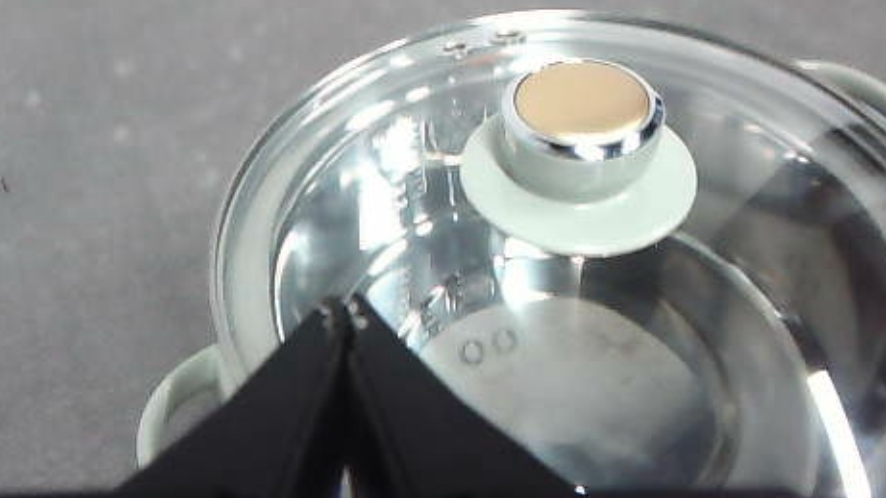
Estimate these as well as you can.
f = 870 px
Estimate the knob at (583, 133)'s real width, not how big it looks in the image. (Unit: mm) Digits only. 58
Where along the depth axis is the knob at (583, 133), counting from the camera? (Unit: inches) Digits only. 9.6
